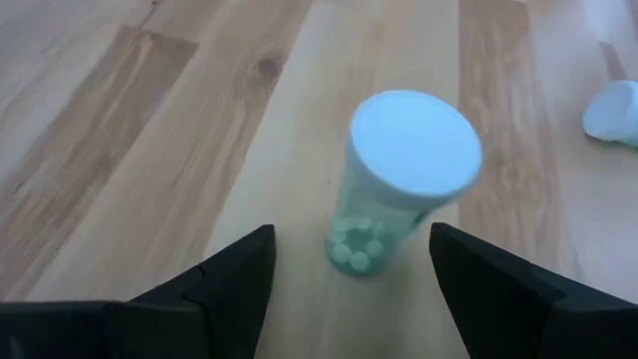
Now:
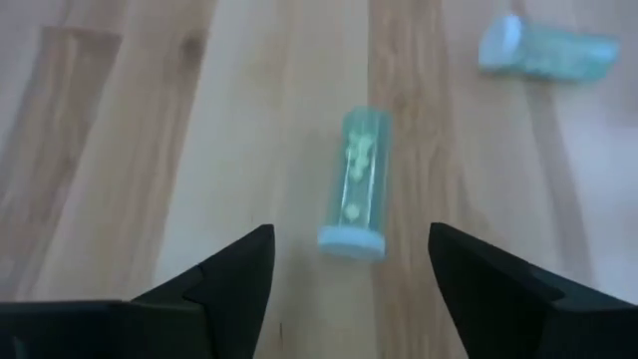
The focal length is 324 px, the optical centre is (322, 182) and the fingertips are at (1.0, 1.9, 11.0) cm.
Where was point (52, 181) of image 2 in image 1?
[84, 177]
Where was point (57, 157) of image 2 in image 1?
[96, 154]
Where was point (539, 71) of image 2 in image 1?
out of view
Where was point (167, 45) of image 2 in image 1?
[244, 59]
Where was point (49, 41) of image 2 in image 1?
[123, 39]
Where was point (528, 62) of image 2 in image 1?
out of view
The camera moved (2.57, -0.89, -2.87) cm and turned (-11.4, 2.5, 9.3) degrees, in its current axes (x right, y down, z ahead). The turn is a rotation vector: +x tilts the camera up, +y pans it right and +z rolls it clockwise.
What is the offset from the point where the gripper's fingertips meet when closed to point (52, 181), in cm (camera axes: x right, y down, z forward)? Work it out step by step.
In image 1: (84, 177)
Lens distortion: small
With the camera's turn undone = (84, 177) rotated by (11.4, -2.5, -9.3) degrees = (56, 153)
Shift in y = 153 - 181 = -28 px
Pixels from centre = 153 - 182 = -29 px
Depth = (focal length * move down - pixels from centre * move ahead) / shift = (324 * (-0.89) - (-29) * (-2.87)) / (-28) = (-288.36 - 83.23) / (-28) = -371.59 / (-28) = 13.3 cm
Right of the camera ~ -11.3 cm
Down from the camera ~ 0.0 cm
Offset = (right, down, depth) - fingertips = (-11.3, 0.0, 13.3) - (1.0, 1.9, 11.0) = (-12.3, -1.9, 2.3) cm
If I closed now, would that point be between the fingertips? no
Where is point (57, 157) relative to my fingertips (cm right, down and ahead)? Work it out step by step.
In image 1: (96, 154)
Lens distortion: small
With the camera's turn undone = (96, 154) rotated by (11.4, -2.5, -9.3) degrees = (61, 126)
Shift in y = 126 - 157 = -31 px
Pixels from centre = 126 - 182 = -56 px
Depth = (focal length * move down - pixels from centre * move ahead) / shift = (324 * (-0.89) - (-56) * (-2.87)) / (-31) = (-288.36 - 160.72) / (-31) = -449.08 / (-31) = 14.5 cm
Right of the camera ~ -12.0 cm
Down from the camera ~ -1.2 cm
Offset = (right, down, depth) - fingertips = (-12.0, -1.2, 14.5) - (1.0, 1.9, 11.0) = (-13.0, -3.1, 3.5) cm
If I closed now, would that point be between the fingertips? no
